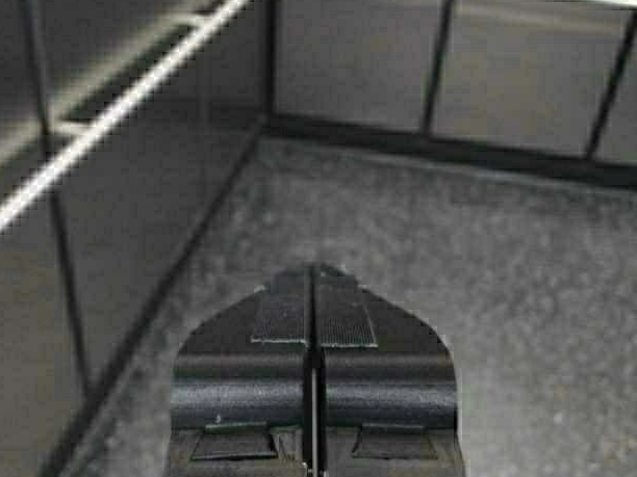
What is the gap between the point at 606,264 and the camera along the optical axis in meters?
1.822

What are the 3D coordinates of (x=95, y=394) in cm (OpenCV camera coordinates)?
(-40.0, 28.1, 123.8)

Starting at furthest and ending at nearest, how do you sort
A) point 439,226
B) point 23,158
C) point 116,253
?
1. point 439,226
2. point 116,253
3. point 23,158

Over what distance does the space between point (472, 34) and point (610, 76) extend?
16.82 inches

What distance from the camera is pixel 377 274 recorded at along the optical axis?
1686 mm

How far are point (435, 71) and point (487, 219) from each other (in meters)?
0.511

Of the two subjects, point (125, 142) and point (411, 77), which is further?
point (411, 77)

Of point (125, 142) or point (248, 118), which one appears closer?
point (125, 142)

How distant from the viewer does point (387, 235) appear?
1.837m

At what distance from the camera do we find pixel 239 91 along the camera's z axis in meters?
1.901

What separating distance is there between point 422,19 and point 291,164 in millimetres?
577

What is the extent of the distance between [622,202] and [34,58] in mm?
1806

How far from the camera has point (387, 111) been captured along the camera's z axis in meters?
2.231

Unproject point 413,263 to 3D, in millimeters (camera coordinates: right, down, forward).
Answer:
(240, 63, 1743)

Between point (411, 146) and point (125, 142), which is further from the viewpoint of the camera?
point (411, 146)

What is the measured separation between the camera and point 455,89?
2156mm

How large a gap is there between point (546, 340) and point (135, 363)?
89.0cm

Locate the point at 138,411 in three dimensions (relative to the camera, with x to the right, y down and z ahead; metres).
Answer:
(-0.335, 0.323, 1.288)

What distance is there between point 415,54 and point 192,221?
92.1 centimetres

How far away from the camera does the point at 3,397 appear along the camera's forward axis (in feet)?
3.044

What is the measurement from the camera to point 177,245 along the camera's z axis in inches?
61.42

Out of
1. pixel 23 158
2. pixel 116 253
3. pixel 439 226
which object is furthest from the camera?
pixel 439 226

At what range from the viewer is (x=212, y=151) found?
173.1cm
